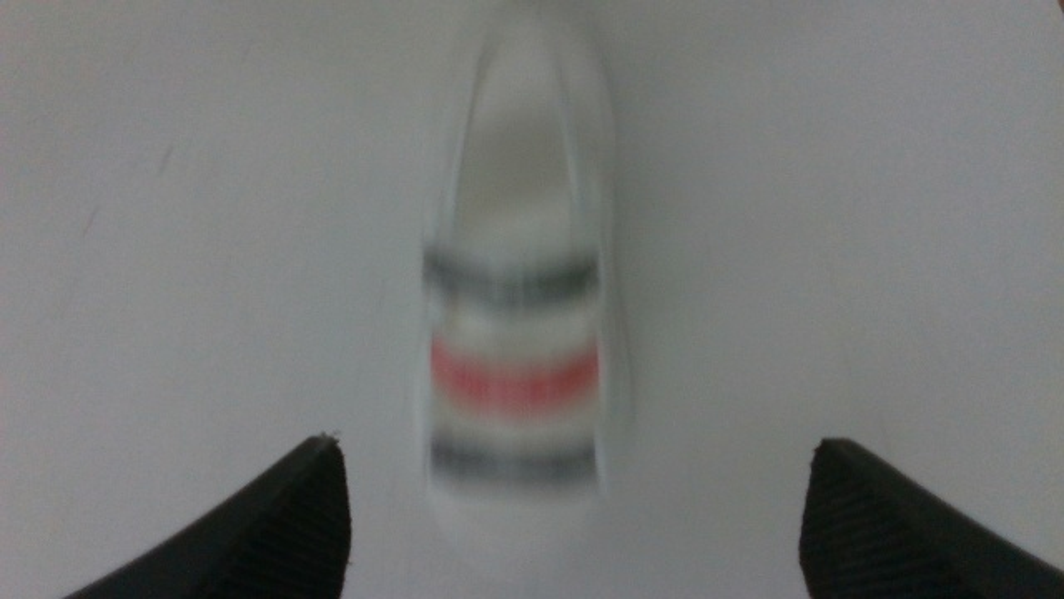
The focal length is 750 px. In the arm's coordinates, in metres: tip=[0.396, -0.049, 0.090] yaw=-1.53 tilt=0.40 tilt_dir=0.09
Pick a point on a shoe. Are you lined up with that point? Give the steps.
Shoe: at (522, 413)
Where the gripper would land: (562, 454)
Offset right in the picture: about -0.009 m
Offset up in the picture: about 0.009 m
Picture right, in the arm's axes = (cos(yaw), sin(yaw)) = (cos(-1.53), sin(-1.53)) = (0.041, -0.999)
Picture up, in the arm's axes = (-sin(yaw), cos(yaw)) = (0.999, 0.041)
Move = offset right * picture right + offset up * picture up = -0.009 * (0.041, -0.999) + 0.009 * (0.999, 0.041) = (0.009, 0.009) m
Target = tip + move = (0.396, -0.049) + (0.009, 0.009) = (0.405, -0.040) m
Distance to move = sqrt(0.009^2 + 0.009^2) = 0.013 m
Lined up (within 0.02 m)? 0.013 < 0.02, so yes
